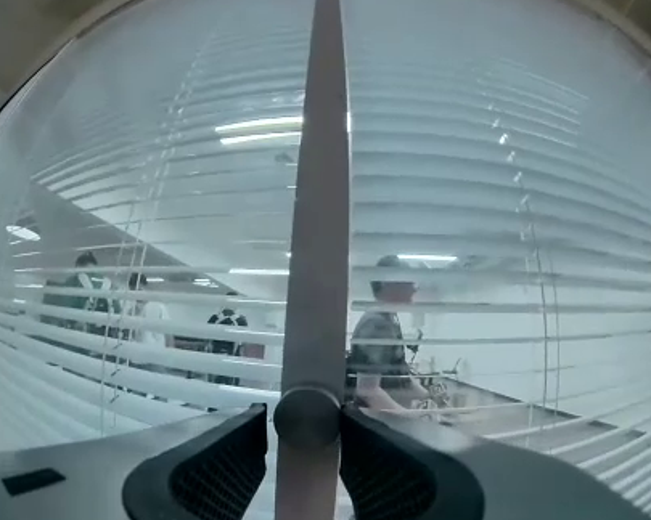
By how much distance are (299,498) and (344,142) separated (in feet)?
0.69

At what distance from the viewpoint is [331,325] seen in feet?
0.40

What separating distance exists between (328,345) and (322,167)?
0.11 metres

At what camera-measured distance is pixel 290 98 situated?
0.21 meters

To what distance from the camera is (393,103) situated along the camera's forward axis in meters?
0.19

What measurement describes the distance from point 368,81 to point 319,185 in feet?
0.44

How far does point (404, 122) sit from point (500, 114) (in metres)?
0.10

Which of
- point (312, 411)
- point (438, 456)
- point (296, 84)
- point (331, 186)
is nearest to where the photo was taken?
point (438, 456)

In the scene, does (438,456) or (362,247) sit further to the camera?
(362,247)

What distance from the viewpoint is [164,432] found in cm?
6.0

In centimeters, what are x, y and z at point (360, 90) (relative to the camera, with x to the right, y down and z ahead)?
(3.3, -14.7, 19.2)

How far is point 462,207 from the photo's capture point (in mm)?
162

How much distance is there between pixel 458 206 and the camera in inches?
6.37

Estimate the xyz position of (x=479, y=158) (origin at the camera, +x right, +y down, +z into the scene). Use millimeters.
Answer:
(124, -83, 175)

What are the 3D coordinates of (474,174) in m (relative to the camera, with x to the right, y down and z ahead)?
(0.114, -0.067, 0.170)

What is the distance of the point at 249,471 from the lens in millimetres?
79

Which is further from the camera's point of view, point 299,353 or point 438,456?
point 299,353

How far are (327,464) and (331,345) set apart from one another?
6.1cm

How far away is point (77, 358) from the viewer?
0.14 meters

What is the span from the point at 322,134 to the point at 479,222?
124 mm

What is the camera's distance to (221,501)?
0.180 feet

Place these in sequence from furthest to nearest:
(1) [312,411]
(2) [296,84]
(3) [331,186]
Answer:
(2) [296,84] > (3) [331,186] > (1) [312,411]
